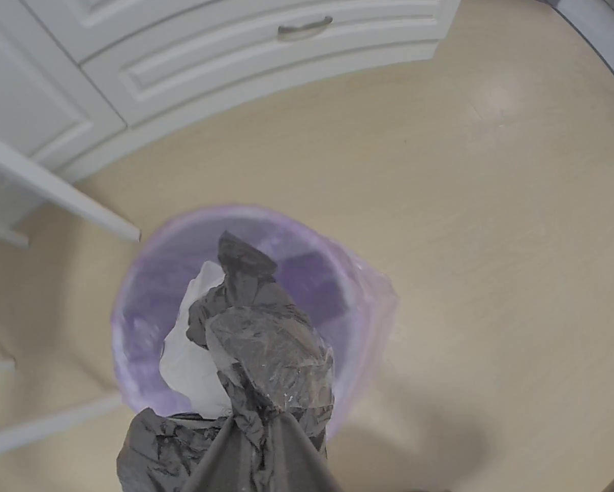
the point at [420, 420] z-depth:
0.413 m
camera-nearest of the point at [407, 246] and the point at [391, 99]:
the point at [407, 246]
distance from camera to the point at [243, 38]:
0.410 m
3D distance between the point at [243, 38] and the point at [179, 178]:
0.307 m
